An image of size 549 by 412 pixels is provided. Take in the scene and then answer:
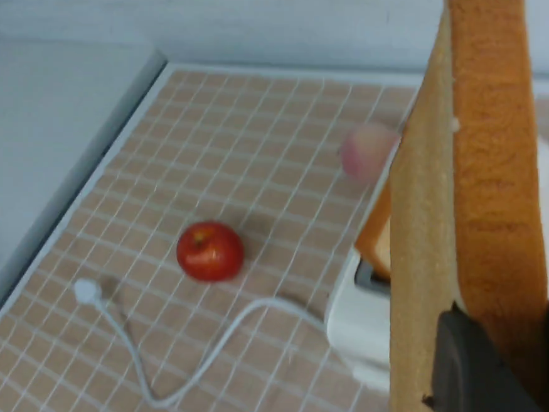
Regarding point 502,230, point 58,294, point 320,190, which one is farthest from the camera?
point 58,294

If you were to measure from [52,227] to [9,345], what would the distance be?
0.808 ft

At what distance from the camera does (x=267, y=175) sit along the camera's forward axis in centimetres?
77.5

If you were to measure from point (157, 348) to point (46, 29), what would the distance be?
88.0cm

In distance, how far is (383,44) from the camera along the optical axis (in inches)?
29.04

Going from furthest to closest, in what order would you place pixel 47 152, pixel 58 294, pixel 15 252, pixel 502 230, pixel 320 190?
1. pixel 47 152
2. pixel 15 252
3. pixel 58 294
4. pixel 320 190
5. pixel 502 230

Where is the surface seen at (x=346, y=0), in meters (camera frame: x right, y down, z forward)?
(0.088, -0.250, 0.700)

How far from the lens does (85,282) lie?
77.6 cm

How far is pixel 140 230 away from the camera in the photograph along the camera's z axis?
833 mm

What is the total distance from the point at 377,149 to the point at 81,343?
18.60 inches

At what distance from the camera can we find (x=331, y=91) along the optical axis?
81.0 centimetres

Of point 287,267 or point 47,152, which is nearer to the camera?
point 287,267

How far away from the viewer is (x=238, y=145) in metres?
0.84

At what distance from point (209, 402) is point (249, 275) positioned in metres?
0.15

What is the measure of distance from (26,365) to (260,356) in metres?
0.38

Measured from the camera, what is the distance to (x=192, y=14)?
2.970ft

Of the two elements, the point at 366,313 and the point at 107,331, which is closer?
the point at 366,313

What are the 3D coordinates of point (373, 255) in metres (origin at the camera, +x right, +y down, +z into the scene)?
(0.067, 0.033, 0.384)

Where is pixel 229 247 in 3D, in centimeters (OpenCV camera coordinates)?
(-5.2, 4.8, 65.8)

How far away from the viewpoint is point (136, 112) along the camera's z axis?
1020 mm

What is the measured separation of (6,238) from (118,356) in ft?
1.35

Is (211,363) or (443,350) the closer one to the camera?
(443,350)

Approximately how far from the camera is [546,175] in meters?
0.43
